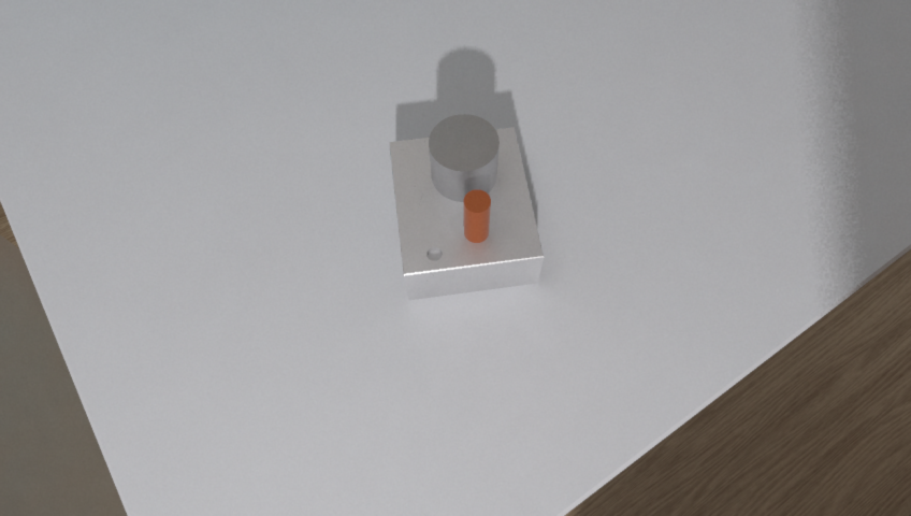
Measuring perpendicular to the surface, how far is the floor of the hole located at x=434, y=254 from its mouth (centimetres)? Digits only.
0.4
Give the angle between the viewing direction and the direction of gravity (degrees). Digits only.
27
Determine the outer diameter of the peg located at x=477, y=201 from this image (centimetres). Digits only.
1.3
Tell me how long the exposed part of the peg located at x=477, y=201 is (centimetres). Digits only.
2.9
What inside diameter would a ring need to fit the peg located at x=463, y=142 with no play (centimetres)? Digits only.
3.5
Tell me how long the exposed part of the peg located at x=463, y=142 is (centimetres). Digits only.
2.8
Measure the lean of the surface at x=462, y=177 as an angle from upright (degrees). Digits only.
0
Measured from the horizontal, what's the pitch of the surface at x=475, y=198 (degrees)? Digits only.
0
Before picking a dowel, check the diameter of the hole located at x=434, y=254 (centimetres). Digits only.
0.8
